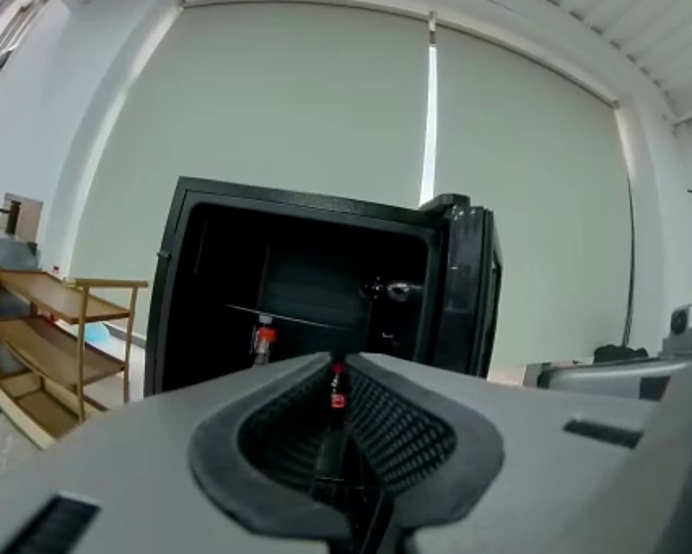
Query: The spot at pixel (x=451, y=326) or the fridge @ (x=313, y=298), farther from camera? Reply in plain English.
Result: Comparing the spot at pixel (x=451, y=326) with the fridge @ (x=313, y=298), the object at greater depth is the fridge @ (x=313, y=298).
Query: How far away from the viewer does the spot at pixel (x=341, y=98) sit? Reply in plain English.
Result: Measured from the camera, the spot at pixel (x=341, y=98) is 105.2 centimetres away.
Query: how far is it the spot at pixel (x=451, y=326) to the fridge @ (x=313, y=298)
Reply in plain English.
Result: The distance separating the spot at pixel (x=451, y=326) and the fridge @ (x=313, y=298) is roughly 39.3 centimetres.
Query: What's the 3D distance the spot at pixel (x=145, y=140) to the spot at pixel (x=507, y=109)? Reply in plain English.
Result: The segment joining the spot at pixel (x=145, y=140) and the spot at pixel (x=507, y=109) has a length of 211.3 centimetres.
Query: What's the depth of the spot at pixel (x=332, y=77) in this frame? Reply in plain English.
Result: The camera is separated from the spot at pixel (x=332, y=77) by 104.5 centimetres.
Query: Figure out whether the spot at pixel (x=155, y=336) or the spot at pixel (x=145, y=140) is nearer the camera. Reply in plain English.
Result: Of the spot at pixel (x=155, y=336) and the spot at pixel (x=145, y=140), the one nearer the lens is the spot at pixel (x=155, y=336).
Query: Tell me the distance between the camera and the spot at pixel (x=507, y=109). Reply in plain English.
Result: The depth of the spot at pixel (x=507, y=109) is 111.1 centimetres.
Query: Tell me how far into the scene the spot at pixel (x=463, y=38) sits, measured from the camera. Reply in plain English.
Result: Seen from the camera, the spot at pixel (x=463, y=38) lies at a depth of 108.4 centimetres.
